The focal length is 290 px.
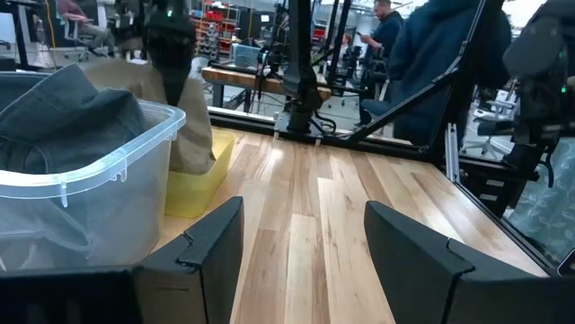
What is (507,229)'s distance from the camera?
51.8cm

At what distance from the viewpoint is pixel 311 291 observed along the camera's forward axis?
12.39 inches

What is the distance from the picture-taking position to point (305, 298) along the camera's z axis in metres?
0.304

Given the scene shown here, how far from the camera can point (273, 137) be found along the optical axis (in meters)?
0.791

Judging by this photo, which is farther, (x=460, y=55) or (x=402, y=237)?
(x=460, y=55)

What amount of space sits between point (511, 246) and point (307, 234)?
0.346 meters

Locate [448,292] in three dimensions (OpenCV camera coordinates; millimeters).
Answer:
(35, 28, 62)

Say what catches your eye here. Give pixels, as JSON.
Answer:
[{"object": "clear bin", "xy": [100, 171]}]

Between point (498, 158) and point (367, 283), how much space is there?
817 millimetres

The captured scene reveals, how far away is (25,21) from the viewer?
7.794 feet

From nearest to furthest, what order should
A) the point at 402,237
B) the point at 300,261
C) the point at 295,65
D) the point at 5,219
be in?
the point at 402,237 < the point at 5,219 < the point at 300,261 < the point at 295,65

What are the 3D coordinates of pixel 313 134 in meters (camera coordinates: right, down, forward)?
(0.064, -0.083, 0.794)

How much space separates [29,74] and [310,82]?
0.537m

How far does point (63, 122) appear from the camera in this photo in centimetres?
27.3

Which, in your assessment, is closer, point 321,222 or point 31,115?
point 31,115

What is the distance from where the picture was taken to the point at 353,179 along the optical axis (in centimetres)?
61.9

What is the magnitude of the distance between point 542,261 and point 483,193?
450 millimetres

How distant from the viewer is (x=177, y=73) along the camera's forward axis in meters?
0.394
